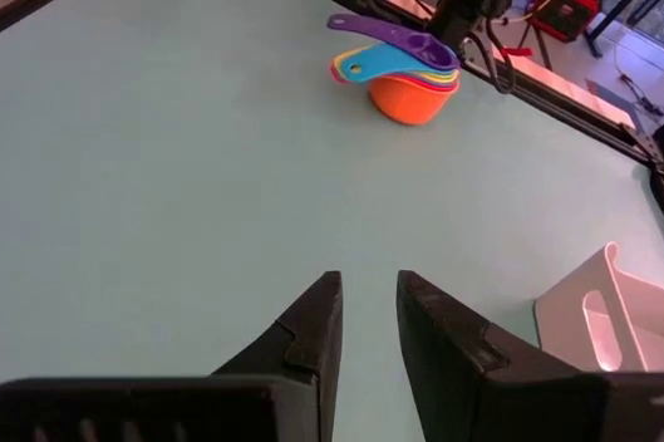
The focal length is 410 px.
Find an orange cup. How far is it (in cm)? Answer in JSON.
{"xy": [409, 102], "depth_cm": 40.9}
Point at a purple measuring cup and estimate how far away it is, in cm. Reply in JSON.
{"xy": [412, 42], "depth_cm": 38.9}
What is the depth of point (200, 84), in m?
0.357
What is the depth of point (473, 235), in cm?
38.1
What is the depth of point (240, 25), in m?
0.427
